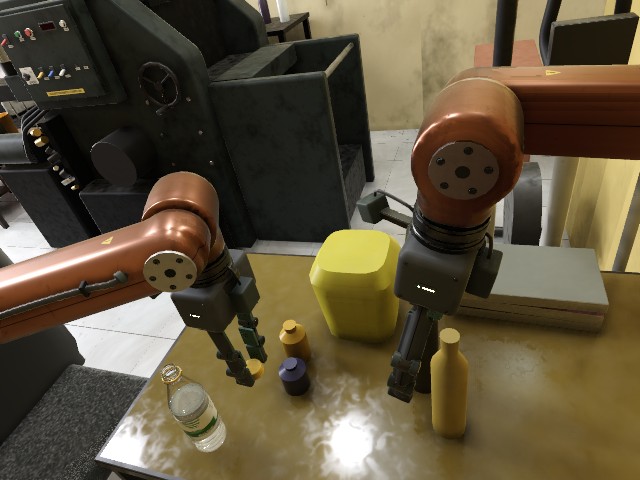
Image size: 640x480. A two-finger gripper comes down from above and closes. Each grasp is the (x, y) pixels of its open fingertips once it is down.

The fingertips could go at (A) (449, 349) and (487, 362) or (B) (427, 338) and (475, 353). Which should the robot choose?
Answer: B

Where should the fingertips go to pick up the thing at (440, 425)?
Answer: [[428, 344], [470, 358]]

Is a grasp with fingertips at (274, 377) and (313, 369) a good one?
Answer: Yes

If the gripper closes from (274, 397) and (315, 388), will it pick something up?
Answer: No

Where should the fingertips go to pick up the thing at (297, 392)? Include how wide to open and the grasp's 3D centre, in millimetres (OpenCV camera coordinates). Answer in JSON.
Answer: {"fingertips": [[276, 381], [311, 367]], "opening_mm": 75, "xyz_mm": [-52, 268, 832]}

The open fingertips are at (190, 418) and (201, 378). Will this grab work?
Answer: No

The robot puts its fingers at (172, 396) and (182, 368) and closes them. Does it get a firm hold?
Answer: Yes

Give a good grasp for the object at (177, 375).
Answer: [[161, 392], [190, 372]]

